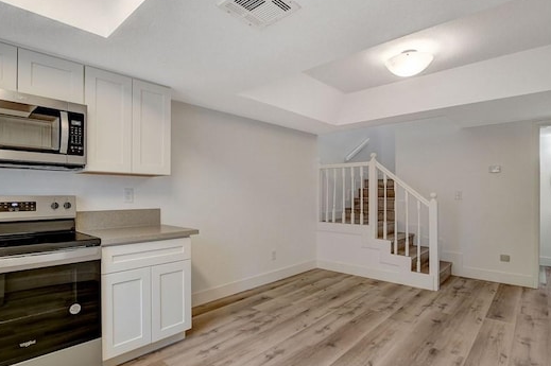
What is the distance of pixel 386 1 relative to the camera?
1.66m

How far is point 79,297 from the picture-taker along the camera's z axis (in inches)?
73.5

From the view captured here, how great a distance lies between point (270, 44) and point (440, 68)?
2226 millimetres

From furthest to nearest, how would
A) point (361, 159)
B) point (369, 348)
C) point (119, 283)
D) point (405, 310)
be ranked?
point (361, 159), point (405, 310), point (369, 348), point (119, 283)

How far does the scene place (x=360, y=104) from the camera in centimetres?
412

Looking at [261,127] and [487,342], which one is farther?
[261,127]

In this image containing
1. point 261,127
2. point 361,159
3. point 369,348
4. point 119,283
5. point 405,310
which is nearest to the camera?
point 119,283

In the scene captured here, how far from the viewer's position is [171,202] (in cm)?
309

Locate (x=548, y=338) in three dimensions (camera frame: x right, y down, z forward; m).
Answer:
(2.35, 1.36, 2.72)

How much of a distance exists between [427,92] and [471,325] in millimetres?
2453

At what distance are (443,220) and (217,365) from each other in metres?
4.18

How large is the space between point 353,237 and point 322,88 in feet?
7.44

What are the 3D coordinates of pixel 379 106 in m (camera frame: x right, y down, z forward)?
(1.30, -0.96, 3.95)

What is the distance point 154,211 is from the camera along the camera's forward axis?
2915mm

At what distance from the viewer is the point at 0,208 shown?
77.2 inches

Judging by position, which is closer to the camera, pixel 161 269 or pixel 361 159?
pixel 161 269

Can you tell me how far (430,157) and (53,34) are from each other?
506 centimetres

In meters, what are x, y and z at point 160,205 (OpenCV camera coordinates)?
(-1.16, 0.23, 2.99)

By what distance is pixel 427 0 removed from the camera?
166cm

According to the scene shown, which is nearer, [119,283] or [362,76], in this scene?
[119,283]

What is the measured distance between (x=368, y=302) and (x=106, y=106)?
3.30m

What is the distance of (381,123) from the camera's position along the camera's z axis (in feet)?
14.0

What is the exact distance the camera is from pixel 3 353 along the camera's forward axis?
1584 millimetres
